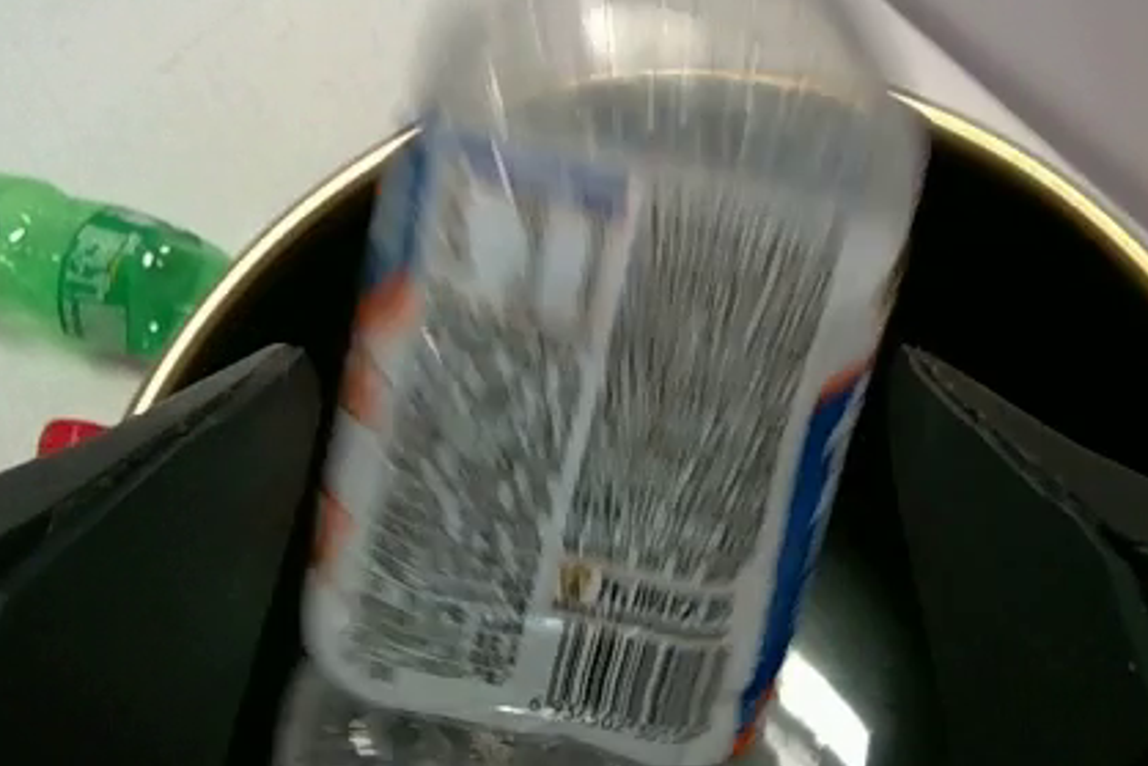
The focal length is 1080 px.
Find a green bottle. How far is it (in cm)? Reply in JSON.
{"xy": [100, 273], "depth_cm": 45.3}
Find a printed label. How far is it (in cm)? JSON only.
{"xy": [580, 484], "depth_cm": 13.1}
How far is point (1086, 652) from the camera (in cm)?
8.6
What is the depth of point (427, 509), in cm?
13.2
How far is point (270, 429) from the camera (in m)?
0.13
